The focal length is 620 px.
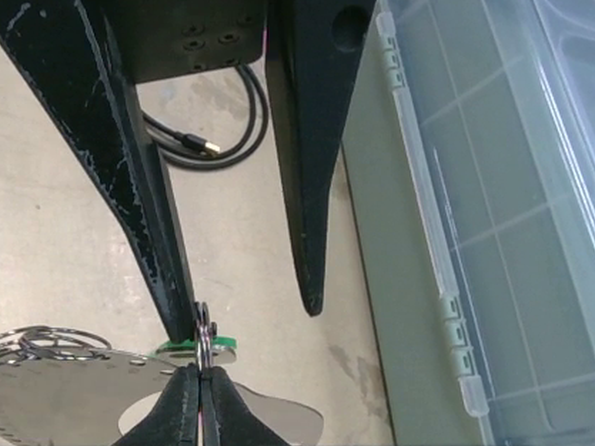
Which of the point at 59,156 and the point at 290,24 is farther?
the point at 59,156

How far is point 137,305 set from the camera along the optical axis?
44.3 centimetres

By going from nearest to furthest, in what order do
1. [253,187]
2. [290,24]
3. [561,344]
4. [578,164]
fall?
[290,24] → [561,344] → [578,164] → [253,187]

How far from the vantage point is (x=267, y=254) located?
529 mm

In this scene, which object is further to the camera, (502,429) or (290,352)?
(290,352)

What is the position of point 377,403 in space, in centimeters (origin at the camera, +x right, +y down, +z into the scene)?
(6.5, 15.1, 52.5)

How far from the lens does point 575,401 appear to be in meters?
0.391

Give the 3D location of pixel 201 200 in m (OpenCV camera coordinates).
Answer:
(-0.081, -0.019, 0.516)

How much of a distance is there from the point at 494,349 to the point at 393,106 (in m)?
0.221

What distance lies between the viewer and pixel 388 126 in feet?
1.813

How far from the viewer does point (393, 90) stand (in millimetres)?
538

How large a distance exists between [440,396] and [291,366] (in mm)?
112

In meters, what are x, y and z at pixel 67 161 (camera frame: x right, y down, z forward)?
(-0.178, -0.048, 0.462)

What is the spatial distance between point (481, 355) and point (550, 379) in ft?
0.160

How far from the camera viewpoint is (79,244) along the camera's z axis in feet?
1.439

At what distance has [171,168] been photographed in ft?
1.681

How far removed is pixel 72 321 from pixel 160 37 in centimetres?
30.5

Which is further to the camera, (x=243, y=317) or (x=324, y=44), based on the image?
(x=243, y=317)

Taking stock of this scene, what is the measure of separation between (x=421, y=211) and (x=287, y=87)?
369 mm

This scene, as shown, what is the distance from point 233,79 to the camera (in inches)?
23.48

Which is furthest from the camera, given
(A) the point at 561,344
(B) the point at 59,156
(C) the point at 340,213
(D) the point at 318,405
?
(C) the point at 340,213

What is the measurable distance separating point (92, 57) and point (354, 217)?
0.494m

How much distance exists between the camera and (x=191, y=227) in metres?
0.498
